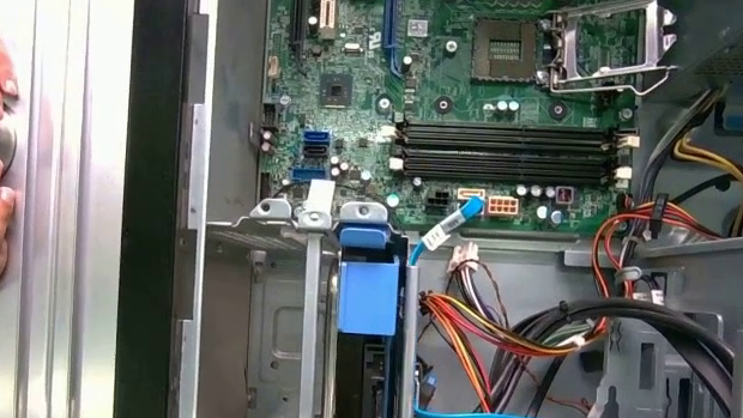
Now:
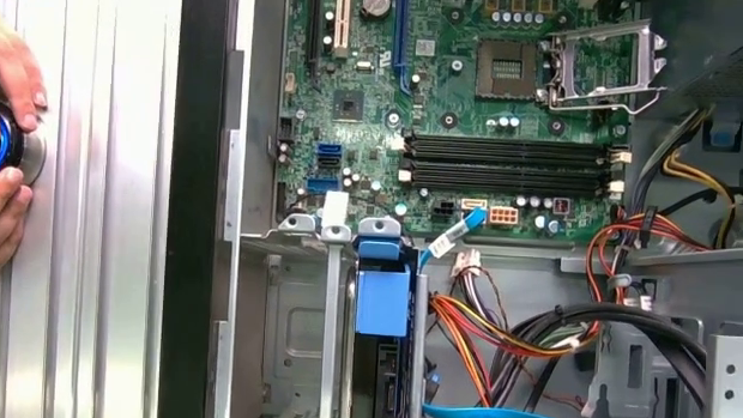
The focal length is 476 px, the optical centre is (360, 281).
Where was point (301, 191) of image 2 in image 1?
[286, 181]
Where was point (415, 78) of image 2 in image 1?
[406, 60]
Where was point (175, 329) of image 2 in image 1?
[132, 330]
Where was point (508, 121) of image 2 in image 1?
[507, 105]
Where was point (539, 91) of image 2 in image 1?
[540, 73]
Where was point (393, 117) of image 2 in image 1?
[384, 103]
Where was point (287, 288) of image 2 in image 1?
[272, 285]
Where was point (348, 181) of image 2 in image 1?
[336, 170]
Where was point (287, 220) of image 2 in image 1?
[259, 206]
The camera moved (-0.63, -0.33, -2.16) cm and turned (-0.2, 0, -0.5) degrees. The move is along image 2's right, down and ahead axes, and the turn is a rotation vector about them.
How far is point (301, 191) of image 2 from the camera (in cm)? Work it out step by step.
Same point in image 1: (286, 181)
Lens distortion: small
With the camera's turn undone = (286, 181) rotated by (0.2, 0, 0.5) degrees = (287, 179)
Disparity in x = 287 - 301 = -14 px
Pixels from centre = 287 - 360 = -73 px
Depth = (focal length * move right - pixels from centre * move ahead) / disparity = (476 * (-0.63) - (-73) * (-2.16)) / (-14) = (-299.88 - 157.68) / (-14) = -457.56 / (-14) = 32.7 cm
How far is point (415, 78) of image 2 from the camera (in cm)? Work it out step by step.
Same point in image 1: (406, 60)
Lens distortion: small
With the camera's turn undone = (406, 60) rotated by (0.2, 0, 0.5) degrees = (408, 58)
Disparity in y = 58 - 78 = -20 px
Pixels from centre = 58 - 281 = -223 px
Depth = (focal length * move down - pixels from centre * move ahead) / disparity = (476 * (-0.33) - (-223) * (-2.16)) / (-20) = (-157.08 - 481.68) / (-20) = -638.76 / (-20) = 31.9 cm
